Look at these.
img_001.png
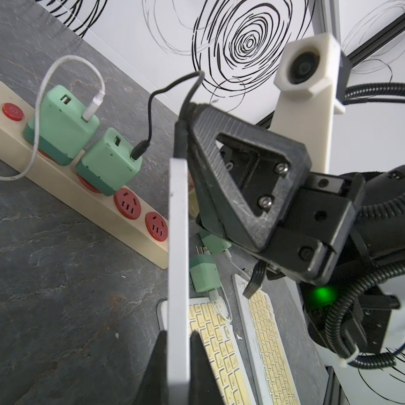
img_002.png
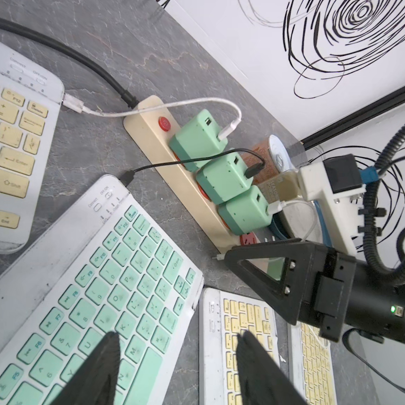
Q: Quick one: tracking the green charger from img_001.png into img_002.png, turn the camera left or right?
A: right
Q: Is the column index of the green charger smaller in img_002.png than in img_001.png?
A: no
